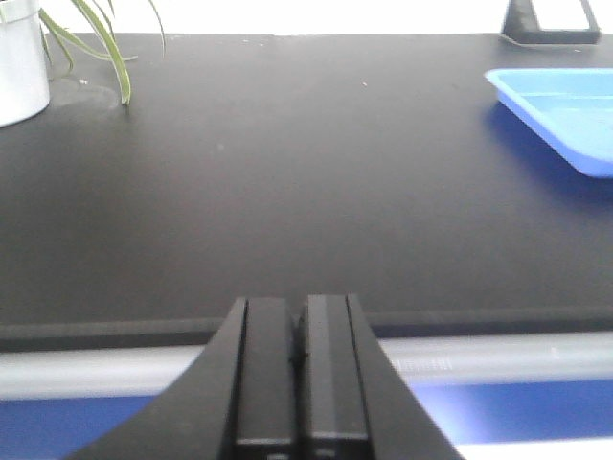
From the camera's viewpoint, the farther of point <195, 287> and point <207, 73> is point <207, 73>.
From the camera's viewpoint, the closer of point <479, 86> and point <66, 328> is point <66, 328>.
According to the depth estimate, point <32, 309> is 30.8 cm from the camera.
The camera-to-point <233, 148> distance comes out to 49.8 cm.
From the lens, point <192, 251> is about 35.5 cm away.
